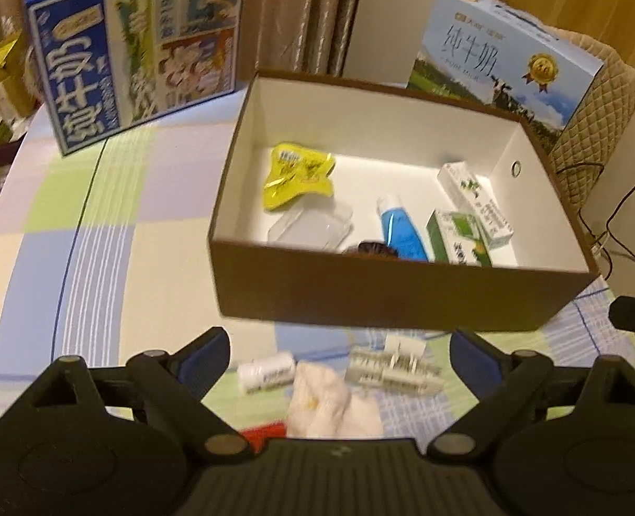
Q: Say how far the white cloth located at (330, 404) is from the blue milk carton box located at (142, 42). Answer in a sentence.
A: The distance from the white cloth located at (330, 404) to the blue milk carton box located at (142, 42) is 44.8 centimeters.
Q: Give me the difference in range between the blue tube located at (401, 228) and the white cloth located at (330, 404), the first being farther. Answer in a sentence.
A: The front-to-back separation from the white cloth located at (330, 404) back to the blue tube located at (401, 228) is 15.3 centimeters.
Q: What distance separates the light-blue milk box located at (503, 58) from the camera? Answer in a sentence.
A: The camera is separated from the light-blue milk box located at (503, 58) by 47.6 centimeters.
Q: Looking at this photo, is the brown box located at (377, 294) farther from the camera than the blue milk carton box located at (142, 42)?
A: no
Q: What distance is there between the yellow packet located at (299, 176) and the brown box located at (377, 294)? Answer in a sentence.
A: The yellow packet located at (299, 176) and the brown box located at (377, 294) are 19.0 centimeters apart.
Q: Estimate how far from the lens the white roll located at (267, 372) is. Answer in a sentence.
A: The camera is separated from the white roll located at (267, 372) by 31.1 centimeters.
